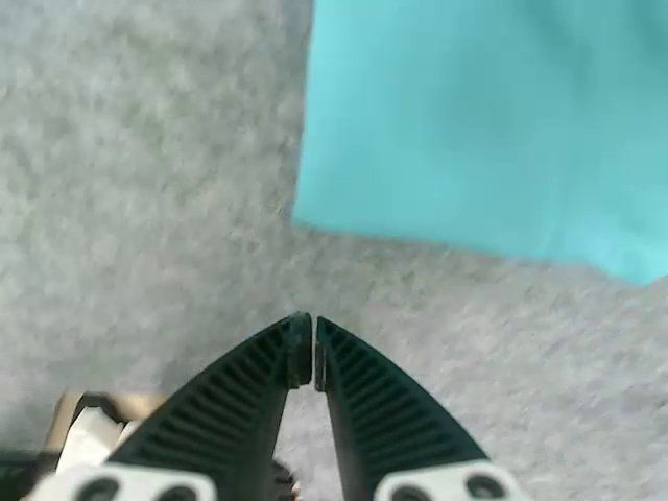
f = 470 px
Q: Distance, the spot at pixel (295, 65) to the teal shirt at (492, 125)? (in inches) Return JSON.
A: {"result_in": 3.0}
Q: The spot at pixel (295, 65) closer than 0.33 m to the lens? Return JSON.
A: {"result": true}
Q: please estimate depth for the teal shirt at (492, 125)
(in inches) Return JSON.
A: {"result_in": 7.0}
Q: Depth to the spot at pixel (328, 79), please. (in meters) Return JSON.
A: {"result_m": 0.173}
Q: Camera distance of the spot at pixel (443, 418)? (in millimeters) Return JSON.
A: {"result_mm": 92}
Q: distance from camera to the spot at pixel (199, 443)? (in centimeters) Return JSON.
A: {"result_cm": 8.4}
